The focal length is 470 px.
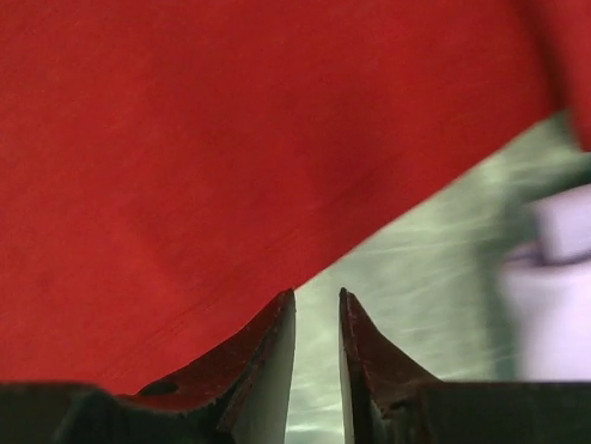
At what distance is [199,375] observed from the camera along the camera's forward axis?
3.24 inches

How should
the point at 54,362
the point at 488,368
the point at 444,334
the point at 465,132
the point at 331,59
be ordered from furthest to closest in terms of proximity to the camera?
the point at 488,368, the point at 444,334, the point at 54,362, the point at 465,132, the point at 331,59

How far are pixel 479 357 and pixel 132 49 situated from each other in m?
0.222

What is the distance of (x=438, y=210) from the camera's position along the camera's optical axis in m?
0.183

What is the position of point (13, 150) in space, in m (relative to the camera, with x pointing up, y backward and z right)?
(0.022, -0.151, -0.086)

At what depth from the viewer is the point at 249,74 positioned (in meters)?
0.144

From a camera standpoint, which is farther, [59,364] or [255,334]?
[59,364]

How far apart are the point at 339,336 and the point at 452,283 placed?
59 mm

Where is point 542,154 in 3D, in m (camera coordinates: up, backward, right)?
(0.026, -0.173, 0.094)

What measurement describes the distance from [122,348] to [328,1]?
6.59 inches

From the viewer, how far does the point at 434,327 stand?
0.228 m

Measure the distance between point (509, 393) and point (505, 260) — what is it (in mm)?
144

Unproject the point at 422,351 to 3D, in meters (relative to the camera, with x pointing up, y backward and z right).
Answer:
(-0.068, -0.239, 0.067)

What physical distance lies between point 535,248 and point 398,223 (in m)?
0.051

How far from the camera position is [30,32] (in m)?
0.132

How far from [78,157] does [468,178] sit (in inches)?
5.35

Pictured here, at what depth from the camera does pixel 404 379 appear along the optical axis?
0.077 metres

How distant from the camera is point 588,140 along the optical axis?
16.4 cm

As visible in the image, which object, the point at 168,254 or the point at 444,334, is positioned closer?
the point at 168,254

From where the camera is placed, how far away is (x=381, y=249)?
19.2 cm

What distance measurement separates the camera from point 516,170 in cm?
17.6

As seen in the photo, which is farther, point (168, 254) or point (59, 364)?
point (59, 364)

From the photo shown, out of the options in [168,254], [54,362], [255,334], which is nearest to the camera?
[255,334]
